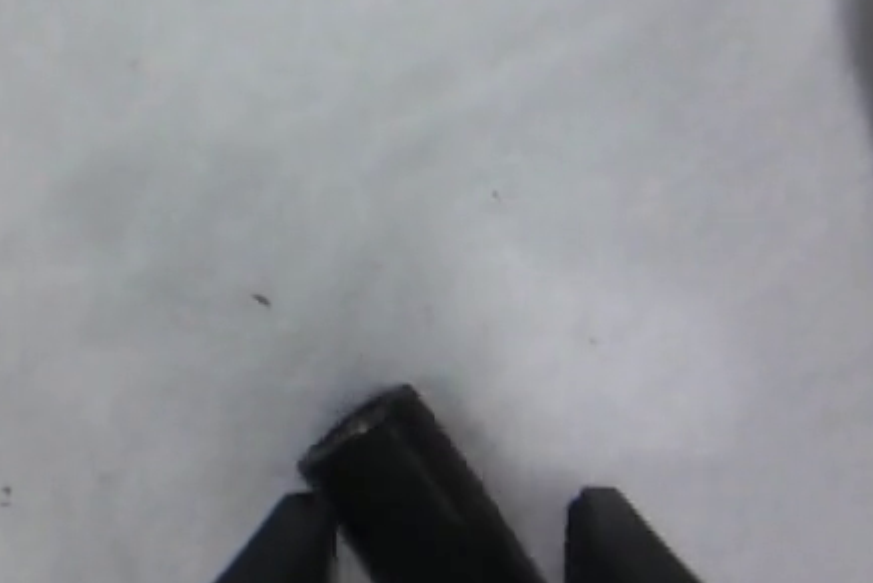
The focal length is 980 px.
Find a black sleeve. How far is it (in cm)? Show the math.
Pixel: (425, 535)
Endpoints: (372, 579), (492, 501)
Span in the image = sqrt((492 - 372)^2 + (579 - 501)^2) = 143 px
Physical span: about 1.6 cm
Depth = focal length * physical span / span in the image = 980 * 1.6 / 143 = 11.0 cm
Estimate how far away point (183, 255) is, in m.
0.125
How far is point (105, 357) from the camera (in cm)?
12.6
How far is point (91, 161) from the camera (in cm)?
12.2
